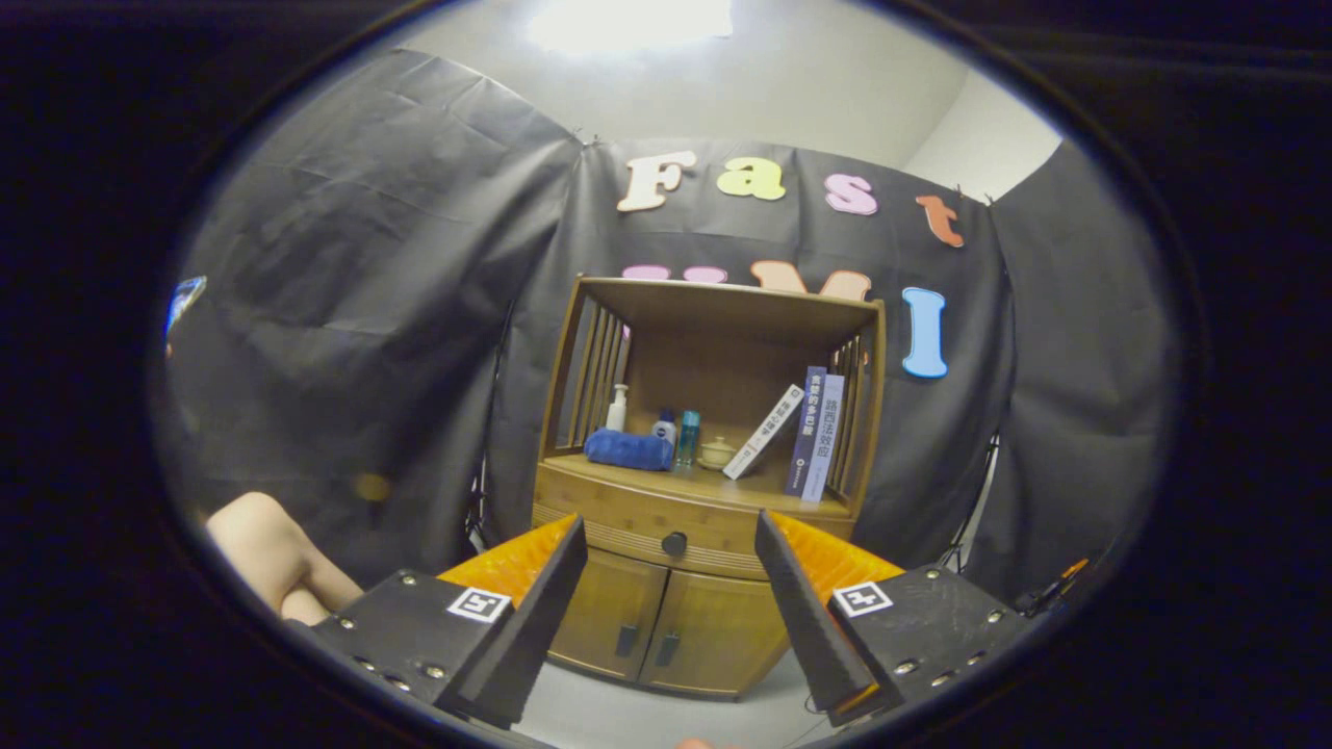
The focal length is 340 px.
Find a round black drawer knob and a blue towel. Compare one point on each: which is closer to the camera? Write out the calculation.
Round black drawer knob: pixel (672, 544), depth ≈ 46.4 cm
Blue towel: pixel (636, 450), depth ≈ 63.8 cm
Depths: 46.4 < 63.8
Closer to the camera: round black drawer knob
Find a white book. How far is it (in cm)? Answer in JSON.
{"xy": [788, 404], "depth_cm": 64.5}
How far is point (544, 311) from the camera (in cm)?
93.9
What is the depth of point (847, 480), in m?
0.547
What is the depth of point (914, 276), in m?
0.844
